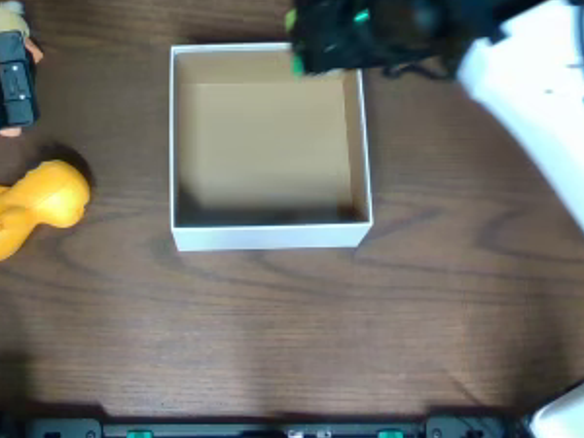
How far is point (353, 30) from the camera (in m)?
0.638
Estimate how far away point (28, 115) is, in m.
0.626
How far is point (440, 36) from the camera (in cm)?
50.1
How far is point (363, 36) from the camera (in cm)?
62.9
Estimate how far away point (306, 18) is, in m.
0.671
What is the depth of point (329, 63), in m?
0.651
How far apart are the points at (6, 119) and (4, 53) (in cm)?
4.7
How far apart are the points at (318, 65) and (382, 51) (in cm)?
4.8
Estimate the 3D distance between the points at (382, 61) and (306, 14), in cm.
6.7
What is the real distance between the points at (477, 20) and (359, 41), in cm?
17.2
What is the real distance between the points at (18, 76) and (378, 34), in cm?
25.2
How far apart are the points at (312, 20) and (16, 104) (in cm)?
22.1
